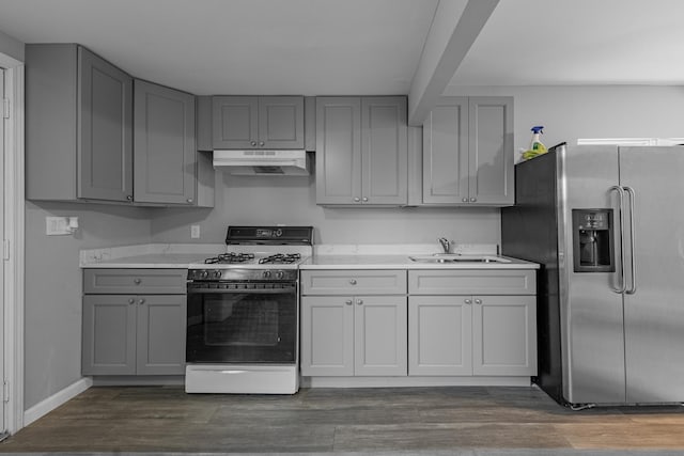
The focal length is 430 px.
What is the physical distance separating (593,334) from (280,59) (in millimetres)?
2646

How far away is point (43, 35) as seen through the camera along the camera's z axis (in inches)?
98.2

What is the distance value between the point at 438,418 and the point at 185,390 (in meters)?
1.74

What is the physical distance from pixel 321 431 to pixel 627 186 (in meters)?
2.38

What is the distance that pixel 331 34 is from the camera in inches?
96.8

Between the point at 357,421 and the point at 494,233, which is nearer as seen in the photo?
the point at 357,421

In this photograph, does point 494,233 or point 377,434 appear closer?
point 377,434

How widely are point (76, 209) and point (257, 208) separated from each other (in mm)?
1359

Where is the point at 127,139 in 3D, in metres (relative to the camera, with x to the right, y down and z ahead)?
(-1.55, -0.64, 3.10)

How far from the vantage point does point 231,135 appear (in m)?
3.44

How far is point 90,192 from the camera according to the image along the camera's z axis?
8.85ft

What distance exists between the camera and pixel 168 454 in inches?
86.5

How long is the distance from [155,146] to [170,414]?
1.92 meters

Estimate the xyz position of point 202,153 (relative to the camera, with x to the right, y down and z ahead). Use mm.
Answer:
(-1159, -622, 3561)

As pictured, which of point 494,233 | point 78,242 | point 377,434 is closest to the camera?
point 377,434

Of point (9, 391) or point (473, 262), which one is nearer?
point (9, 391)

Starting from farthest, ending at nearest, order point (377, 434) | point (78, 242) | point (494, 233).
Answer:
point (494, 233), point (78, 242), point (377, 434)

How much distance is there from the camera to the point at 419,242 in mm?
3734

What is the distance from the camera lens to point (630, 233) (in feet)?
8.71

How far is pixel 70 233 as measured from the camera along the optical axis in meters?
2.88

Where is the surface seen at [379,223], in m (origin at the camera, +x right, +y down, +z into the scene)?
(0.33, -0.04, 3.75)

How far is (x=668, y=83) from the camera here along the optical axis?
11.5 feet

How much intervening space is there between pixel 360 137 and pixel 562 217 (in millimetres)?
1597
